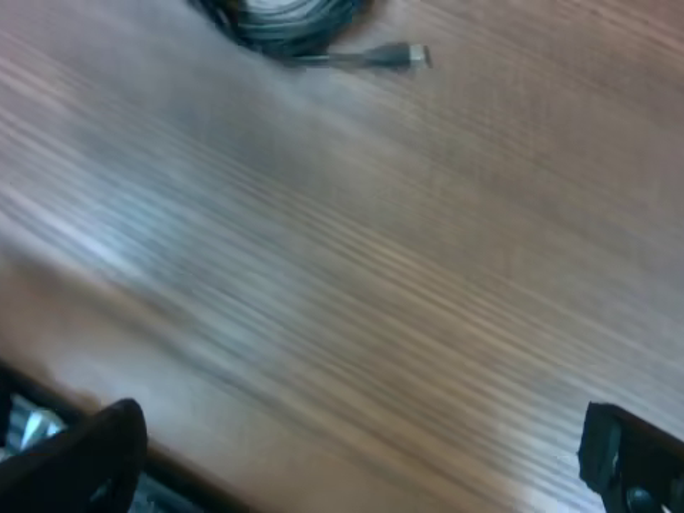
Input: How far is it from the spot at <225, 71> over to the spot at <138, 147>?
Options: 20 millimeters | 10 millimeters | 74 millimeters | 39 millimeters
Output: 74 millimeters
Input: Which of these is closer to the viewer: the spot at <225, 71> or the spot at <14, 241>?
Options: the spot at <14, 241> | the spot at <225, 71>
Output: the spot at <225, 71>
Input: what depth is the spot at <278, 458> at
Options: 123 millimeters | 489 millimeters | 194 millimeters | 308 millimeters
Output: 308 millimeters
Input: How far from the camera would you say the spot at <138, 147> is?
Options: 285 millimeters | 753 millimeters | 463 millimeters
Output: 285 millimeters
Input: I'd like the distance from the camera to the spot at <205, 321>.
Options: 625 millimeters | 144 millimeters | 300 millimeters | 69 millimeters
Output: 300 millimeters
Input: From where this photo was taken, how far away is the spot at <298, 237>?
Options: 2338 millimeters | 549 millimeters | 266 millimeters | 1133 millimeters
Output: 266 millimeters
Input: What depth does the camera see the spot at <103, 116> at?
Options: 145 millimeters | 287 millimeters | 73 millimeters
Output: 287 millimeters
